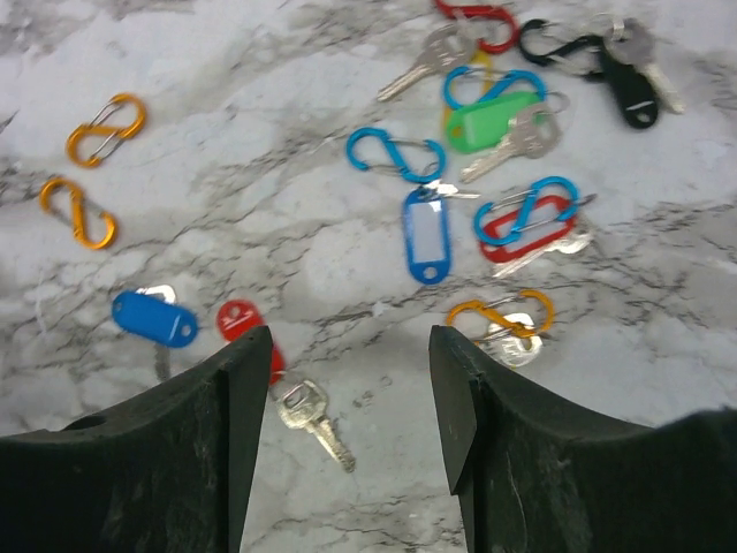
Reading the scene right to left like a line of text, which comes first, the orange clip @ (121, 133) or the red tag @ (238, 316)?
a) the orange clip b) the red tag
b)
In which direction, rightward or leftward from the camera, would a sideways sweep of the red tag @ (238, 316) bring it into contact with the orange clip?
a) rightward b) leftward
b)
